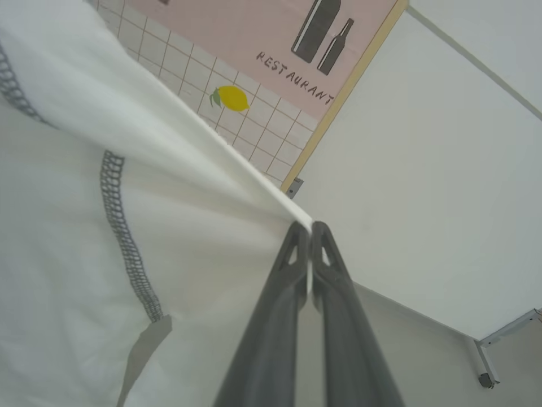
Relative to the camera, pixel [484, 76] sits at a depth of 639 mm.
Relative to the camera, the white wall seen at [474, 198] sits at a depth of 807 mm.
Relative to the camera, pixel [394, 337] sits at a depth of 1081 mm.
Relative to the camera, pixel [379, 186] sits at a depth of 852 mm.
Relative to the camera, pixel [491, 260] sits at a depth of 913 mm.
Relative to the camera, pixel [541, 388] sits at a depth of 1211 mm.
